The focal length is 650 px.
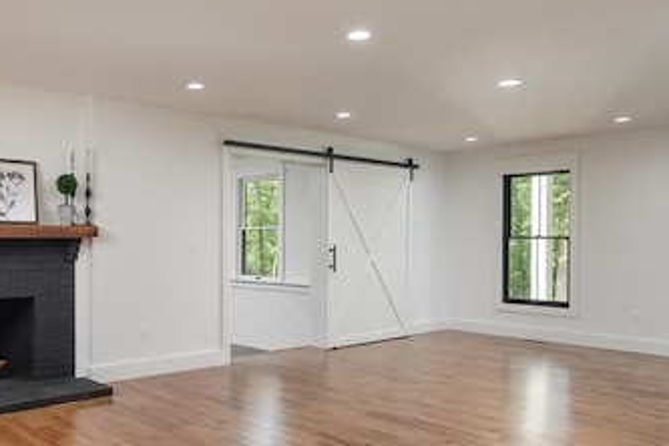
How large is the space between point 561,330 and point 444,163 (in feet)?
8.96

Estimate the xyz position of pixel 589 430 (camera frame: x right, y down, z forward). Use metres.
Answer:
(1.67, 1.39, 4.60)

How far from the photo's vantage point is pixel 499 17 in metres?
3.87

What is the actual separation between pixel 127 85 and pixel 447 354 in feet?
14.9

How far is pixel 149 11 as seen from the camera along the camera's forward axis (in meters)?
3.52

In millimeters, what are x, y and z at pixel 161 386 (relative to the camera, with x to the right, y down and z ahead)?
(-1488, 1408, 5396)

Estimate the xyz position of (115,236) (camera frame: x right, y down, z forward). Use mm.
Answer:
(-1974, 116, 5641)

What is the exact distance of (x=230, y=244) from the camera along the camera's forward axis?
6.57 meters

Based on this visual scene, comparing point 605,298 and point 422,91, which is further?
point 605,298

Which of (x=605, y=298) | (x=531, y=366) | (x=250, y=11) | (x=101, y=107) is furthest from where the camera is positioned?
(x=605, y=298)

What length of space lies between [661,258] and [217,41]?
19.3 feet

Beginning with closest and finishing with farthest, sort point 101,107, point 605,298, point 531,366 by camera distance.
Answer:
point 101,107 < point 531,366 < point 605,298

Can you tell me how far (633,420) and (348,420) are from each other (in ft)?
6.60

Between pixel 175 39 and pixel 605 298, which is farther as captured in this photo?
pixel 605 298

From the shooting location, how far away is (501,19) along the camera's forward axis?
12.8 feet

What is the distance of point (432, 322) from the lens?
9404 millimetres

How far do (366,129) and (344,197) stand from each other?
0.88m

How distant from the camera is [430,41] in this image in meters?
4.27

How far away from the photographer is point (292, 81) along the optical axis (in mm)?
5179

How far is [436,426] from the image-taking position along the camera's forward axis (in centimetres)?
453

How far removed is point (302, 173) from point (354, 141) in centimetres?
83

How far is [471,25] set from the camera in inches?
157
